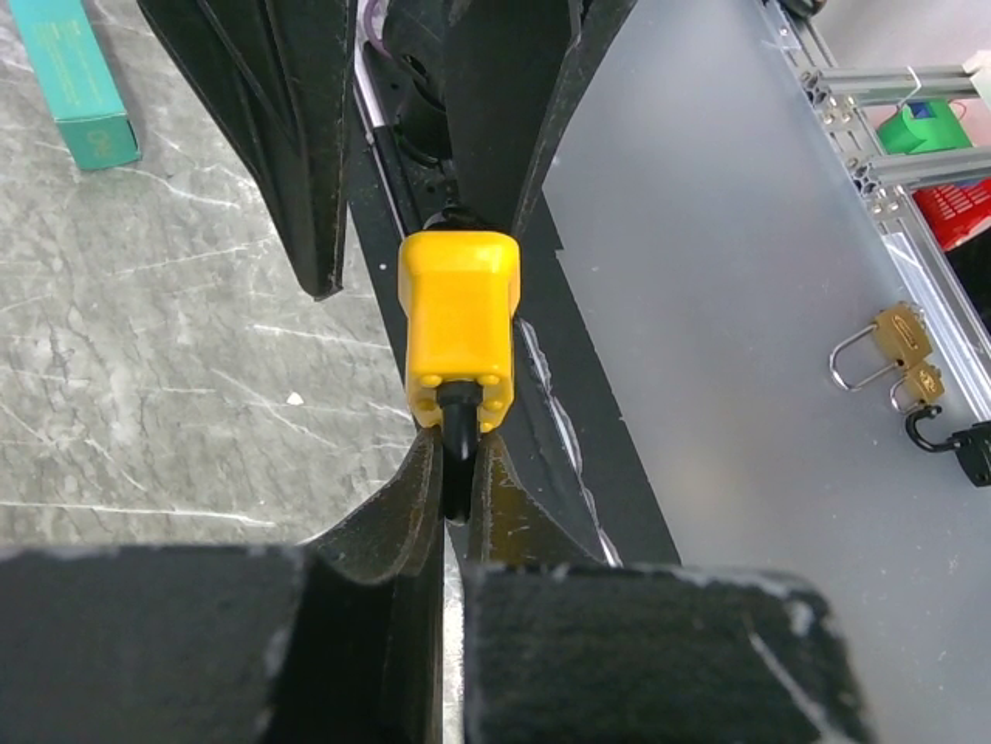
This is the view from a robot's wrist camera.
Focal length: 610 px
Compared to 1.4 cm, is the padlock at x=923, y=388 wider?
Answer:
yep
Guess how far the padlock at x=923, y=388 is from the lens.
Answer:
around 0.568 m
